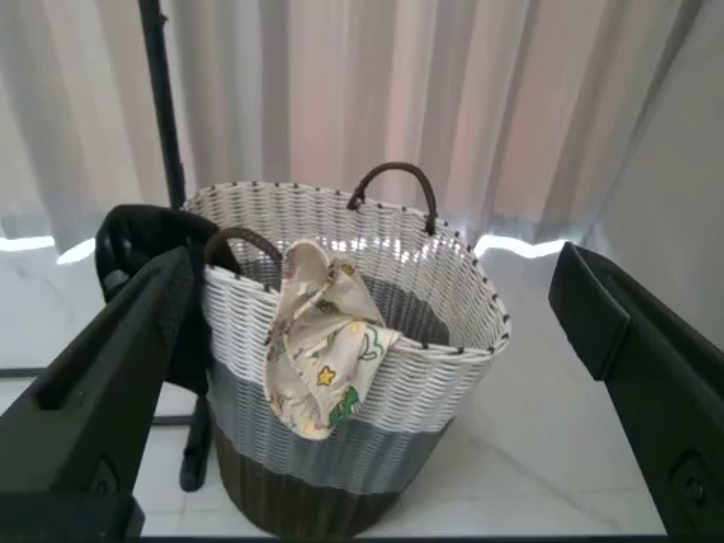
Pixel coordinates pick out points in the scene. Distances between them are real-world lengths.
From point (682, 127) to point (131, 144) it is 127.1 centimeters.
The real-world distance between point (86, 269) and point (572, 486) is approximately 122.4 centimeters.
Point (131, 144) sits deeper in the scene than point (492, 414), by 19.1 centimeters.
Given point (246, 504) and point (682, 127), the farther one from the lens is point (682, 127).
